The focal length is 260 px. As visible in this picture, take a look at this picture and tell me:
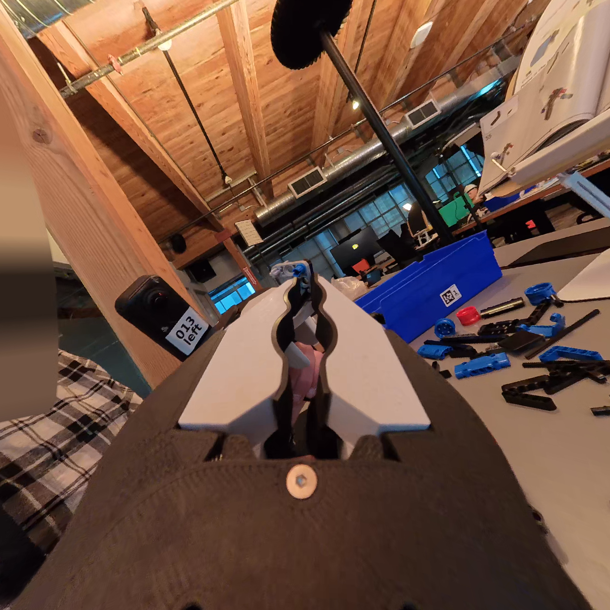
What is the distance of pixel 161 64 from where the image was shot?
2403 mm

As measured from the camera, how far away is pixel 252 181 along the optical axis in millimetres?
4746

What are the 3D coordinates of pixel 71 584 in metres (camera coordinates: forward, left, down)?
(0.038, 0.035, 0.041)

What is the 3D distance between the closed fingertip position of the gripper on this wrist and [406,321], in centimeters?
39.3

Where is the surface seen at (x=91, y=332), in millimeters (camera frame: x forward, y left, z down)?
(3112, 2598, 330)

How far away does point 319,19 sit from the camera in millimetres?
1082

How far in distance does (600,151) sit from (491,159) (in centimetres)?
16.5

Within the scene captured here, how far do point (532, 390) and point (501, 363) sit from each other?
50 millimetres

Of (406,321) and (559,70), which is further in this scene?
(406,321)

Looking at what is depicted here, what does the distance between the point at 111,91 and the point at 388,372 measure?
121.71 inches

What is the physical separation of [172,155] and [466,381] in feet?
13.87

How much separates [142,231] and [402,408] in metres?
0.94

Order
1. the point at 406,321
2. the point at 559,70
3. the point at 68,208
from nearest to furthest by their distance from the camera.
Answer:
the point at 559,70
the point at 406,321
the point at 68,208

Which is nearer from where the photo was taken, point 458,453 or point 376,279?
point 458,453

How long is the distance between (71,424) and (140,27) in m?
3.14

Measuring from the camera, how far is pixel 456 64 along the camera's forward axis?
4859 millimetres

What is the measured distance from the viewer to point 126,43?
2.10 metres

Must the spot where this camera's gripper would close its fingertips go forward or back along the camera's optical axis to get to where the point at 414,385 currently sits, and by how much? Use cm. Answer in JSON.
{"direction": "back", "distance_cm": 7.9}

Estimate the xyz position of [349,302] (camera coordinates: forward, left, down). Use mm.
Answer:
(110, -19, -1)

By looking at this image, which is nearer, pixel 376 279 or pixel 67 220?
pixel 67 220

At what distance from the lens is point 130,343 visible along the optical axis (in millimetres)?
694

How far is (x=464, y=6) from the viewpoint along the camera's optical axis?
3.70m

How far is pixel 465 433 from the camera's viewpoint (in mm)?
62

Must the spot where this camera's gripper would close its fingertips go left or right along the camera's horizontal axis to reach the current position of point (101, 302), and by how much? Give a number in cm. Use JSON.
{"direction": "left", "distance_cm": 55.0}

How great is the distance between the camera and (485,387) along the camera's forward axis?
0.27 metres

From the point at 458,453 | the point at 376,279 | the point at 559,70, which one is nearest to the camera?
the point at 458,453

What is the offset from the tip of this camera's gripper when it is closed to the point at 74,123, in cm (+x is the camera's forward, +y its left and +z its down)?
(63.8, 71.3, -54.6)
